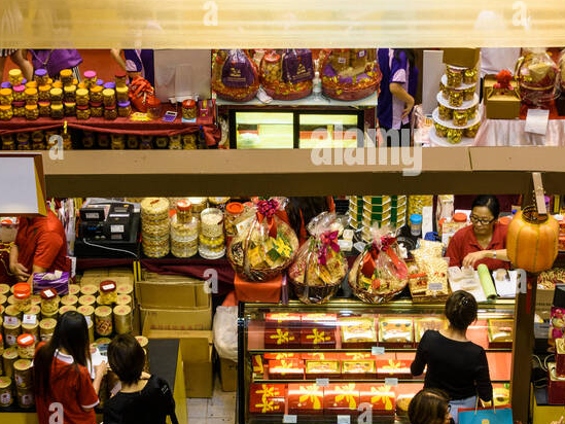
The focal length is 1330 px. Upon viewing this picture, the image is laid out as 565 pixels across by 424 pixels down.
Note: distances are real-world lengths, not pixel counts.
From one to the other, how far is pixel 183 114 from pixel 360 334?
8.54 feet

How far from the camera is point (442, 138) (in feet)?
31.8

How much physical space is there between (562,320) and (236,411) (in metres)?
2.06

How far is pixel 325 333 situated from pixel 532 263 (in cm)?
181

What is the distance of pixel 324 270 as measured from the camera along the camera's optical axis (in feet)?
28.0

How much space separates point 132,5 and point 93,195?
4.91 ft

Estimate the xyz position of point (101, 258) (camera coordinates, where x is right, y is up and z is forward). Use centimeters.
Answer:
(-121, -31, 904)

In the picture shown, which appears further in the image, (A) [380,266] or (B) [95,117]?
(B) [95,117]

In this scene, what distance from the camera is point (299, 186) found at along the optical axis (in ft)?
20.8

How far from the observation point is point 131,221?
29.9 ft

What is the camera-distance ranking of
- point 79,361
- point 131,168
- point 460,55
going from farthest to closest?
point 460,55, point 79,361, point 131,168

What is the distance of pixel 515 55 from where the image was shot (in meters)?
11.5

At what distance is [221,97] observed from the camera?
1026 cm

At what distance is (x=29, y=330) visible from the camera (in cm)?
795

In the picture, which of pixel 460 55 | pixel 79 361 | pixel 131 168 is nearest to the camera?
pixel 131 168

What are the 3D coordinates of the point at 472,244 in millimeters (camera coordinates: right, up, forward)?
(1253, -214, 8699)

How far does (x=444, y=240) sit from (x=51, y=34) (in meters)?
3.24

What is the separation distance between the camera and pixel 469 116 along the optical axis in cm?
962

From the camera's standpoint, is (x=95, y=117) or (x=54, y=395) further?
(x=95, y=117)

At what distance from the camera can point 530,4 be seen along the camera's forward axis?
7.11 metres

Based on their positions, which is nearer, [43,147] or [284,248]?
[284,248]

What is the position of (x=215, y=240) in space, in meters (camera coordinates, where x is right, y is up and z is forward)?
(-0.45, -0.19, 8.99)

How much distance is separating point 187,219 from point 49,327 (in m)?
1.44
